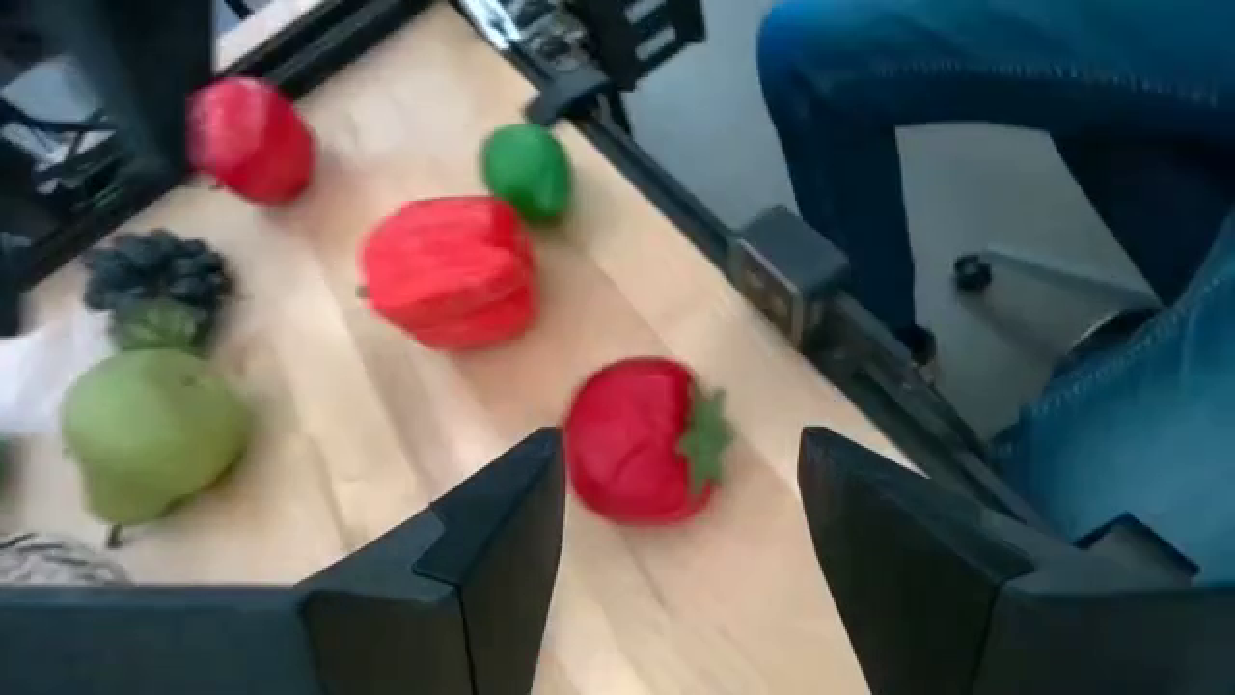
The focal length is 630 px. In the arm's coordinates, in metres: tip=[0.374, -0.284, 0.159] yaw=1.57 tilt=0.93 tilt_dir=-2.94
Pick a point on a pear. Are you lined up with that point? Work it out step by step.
Pear: at (157, 425)
Where the gripper would land if lowered vertically: (756, 614)
Offset right in the image ≈ -0.278 m
Offset up in the image ≈ 0.089 m
Image right, in the arm's axes = (cos(yaw), sin(yaw)) = (cos(1.57), sin(1.57)) = (0.001, 1.000)
Image up, in the arm's axes = (-sin(yaw), cos(yaw)) = (-1.000, 0.001)
Move = offset right · image right + offset up · image up = -0.278 · (0.001, 1.000) + 0.089 · (-1.000, 0.001) = (-0.089, -0.278) m
Goal = tip + move = (0.374, -0.284) + (-0.089, -0.278) = (0.285, -0.562) m
Length of the move = √((-0.089)² + (-0.278)²) = 0.292 m
Lined up (within 0.02 m)? 0.292 ≥ 0.02, so no
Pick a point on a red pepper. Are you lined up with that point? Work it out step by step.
Red pepper: at (448, 271)
Where the gripper would land if lowered vertically: (756, 614)
Offset right in the image ≈ -0.121 m
Offset up in the image ≈ 0.145 m
Image right, in the arm's axes = (cos(yaw), sin(yaw)) = (cos(1.57), sin(1.57)) = (0.001, 1.000)
Image up, in the arm's axes = (-sin(yaw), cos(yaw)) = (-1.000, 0.001)
Move = offset right · image right + offset up · image up = -0.121 · (0.001, 1.000) + 0.145 · (-1.000, 0.001) = (-0.145, -0.121) m
Goal = tip + move = (0.374, -0.284) + (-0.145, -0.121) = (0.229, -0.405) m
Length of the move = √((-0.145)² + (-0.121)²) = 0.189 m
Lined up (within 0.02 m)? 0.189 ≥ 0.02, so no
